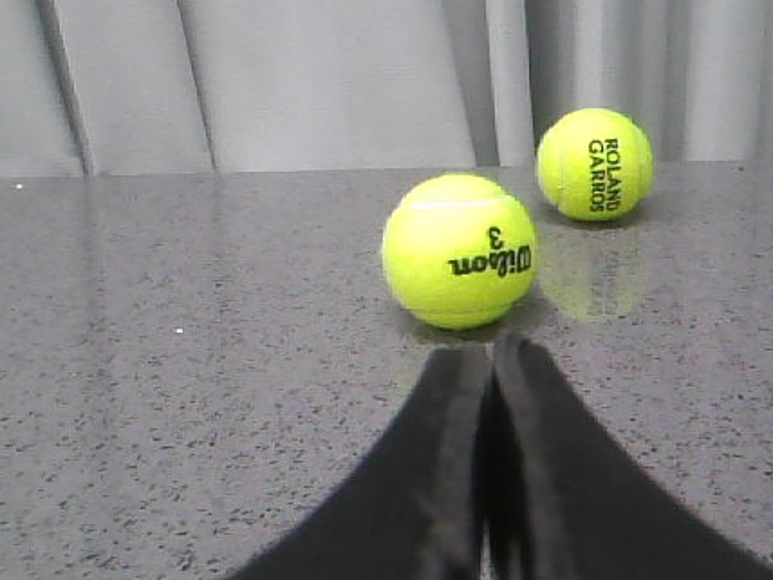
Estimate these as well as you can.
Q: Before I do anything, I need to know how wide the Wilson tennis ball at 459,239 is.
A: I'd put it at 2.6 inches.
Q: What's the distance to the Wilson tennis ball at 459,239 from the camera position?
A: About 14.3 inches from the camera.
